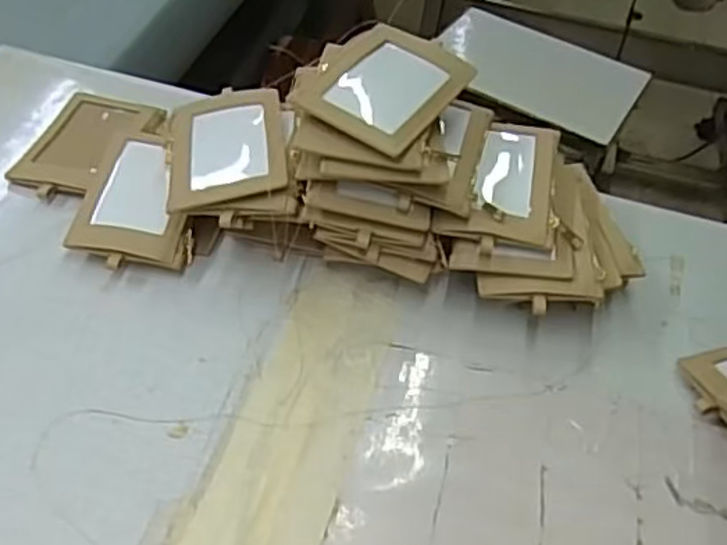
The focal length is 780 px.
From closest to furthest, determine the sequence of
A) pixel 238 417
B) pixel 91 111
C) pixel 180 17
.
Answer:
pixel 238 417 < pixel 91 111 < pixel 180 17

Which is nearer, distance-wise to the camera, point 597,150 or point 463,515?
point 463,515

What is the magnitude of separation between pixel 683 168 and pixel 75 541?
1.521 m

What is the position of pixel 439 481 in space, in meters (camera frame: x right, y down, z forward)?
(0.040, 0.111, 0.413)

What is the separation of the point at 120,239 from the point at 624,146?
1.481m

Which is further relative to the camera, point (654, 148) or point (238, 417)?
point (654, 148)

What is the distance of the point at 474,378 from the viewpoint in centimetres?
45.8

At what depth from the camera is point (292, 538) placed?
0.386m

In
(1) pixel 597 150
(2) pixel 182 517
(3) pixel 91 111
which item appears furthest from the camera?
(1) pixel 597 150

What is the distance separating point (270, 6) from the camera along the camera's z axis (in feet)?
4.514

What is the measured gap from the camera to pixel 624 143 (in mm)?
1725

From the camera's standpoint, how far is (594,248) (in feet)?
1.594

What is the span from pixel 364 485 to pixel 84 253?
0.234 m

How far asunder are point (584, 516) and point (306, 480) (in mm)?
146

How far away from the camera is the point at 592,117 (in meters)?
1.198

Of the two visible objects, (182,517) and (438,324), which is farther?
(438,324)

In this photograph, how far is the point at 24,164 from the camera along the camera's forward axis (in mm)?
535

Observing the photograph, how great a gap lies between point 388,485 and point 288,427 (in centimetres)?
6.3

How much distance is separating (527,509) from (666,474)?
0.082m

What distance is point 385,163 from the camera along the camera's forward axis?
43.4 centimetres

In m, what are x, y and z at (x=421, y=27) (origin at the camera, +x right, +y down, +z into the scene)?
(0.124, -0.521, 1.660)

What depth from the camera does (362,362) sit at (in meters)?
0.462

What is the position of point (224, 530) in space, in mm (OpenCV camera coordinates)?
(-69, 128, 386)
